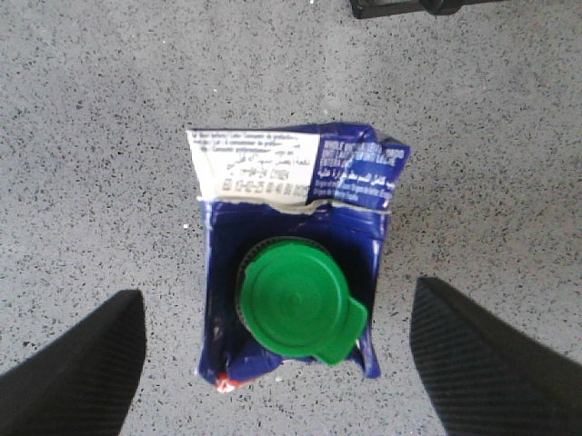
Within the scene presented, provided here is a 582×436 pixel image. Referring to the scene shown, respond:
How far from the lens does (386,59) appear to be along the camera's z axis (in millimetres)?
367

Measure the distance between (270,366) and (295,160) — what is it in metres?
0.065

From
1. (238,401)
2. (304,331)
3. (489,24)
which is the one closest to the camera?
(304,331)

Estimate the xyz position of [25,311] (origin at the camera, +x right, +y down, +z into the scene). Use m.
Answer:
(-0.181, 0.077, 0.307)

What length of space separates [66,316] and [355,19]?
0.316 metres

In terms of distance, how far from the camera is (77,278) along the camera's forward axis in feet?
1.029

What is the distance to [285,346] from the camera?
0.127 metres

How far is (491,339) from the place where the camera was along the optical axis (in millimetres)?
80

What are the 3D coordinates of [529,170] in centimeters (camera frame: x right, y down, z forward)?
(18.9, -2.2, 35.6)

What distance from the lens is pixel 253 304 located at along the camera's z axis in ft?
0.425

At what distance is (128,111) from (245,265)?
0.822 feet

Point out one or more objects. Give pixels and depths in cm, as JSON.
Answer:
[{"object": "carton", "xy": [300, 203], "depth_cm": 13.8}, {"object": "green cap", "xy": [296, 309], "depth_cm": 13.0}]

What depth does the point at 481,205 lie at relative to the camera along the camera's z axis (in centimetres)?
34.7

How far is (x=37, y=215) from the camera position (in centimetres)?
32.0

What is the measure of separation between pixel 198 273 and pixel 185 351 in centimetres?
5.3

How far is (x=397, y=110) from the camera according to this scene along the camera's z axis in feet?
1.176

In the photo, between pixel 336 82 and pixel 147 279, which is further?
pixel 336 82

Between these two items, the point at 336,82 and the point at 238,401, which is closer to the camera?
the point at 238,401
